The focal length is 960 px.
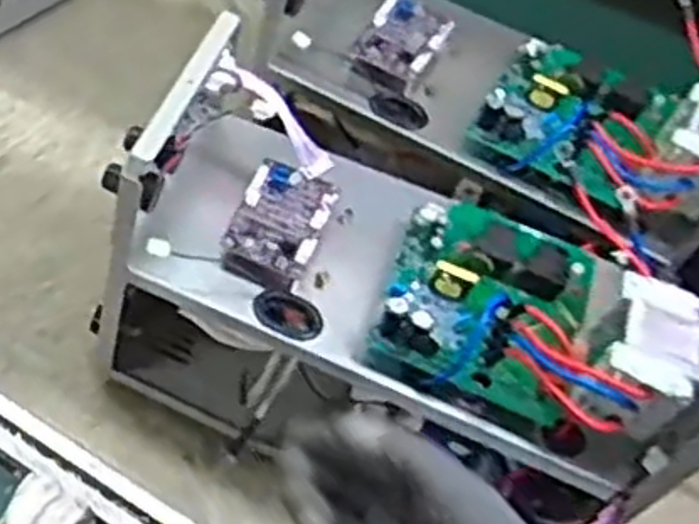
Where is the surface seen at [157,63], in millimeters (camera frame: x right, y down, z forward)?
(-219, -230, 1096)

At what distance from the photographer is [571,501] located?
0.720 m

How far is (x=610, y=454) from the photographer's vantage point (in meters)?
0.679

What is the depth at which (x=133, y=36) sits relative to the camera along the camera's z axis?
1094 millimetres

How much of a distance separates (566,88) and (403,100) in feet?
0.404

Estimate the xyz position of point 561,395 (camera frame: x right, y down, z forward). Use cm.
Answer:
(11.2, 7.4, 63.8)

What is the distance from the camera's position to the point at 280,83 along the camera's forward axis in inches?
33.62

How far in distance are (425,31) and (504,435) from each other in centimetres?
35.6

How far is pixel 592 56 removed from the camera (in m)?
1.219

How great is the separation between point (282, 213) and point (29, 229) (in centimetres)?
28.8

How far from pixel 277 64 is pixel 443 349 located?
1.005 ft

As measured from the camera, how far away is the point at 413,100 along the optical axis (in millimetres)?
839

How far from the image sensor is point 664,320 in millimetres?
663

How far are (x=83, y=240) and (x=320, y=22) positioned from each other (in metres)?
0.319

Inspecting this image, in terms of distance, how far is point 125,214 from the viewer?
0.629 metres

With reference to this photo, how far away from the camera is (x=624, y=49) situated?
3.981 ft

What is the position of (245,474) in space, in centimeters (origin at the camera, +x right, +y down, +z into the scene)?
(-8.6, 16.5, 78.5)
